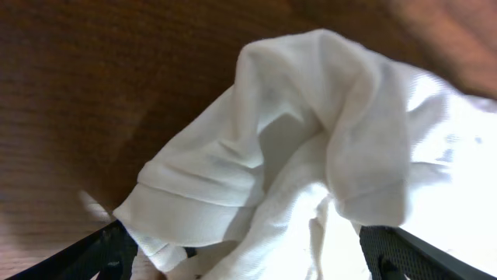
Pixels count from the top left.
> Checking alignment with the garment @ (x=338, y=135): does the arm go left or right? Answer in JSON.
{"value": "right"}
> Depth reading at the garment @ (x=338, y=135) in centimeters? Answer in JSON.
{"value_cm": 7.2}
> What up/down adjustment of the end effector, in its own frame, centers it on the garment @ (x=338, y=135) in centimeters? Answer in JSON. Positive means up.
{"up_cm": 4.2}
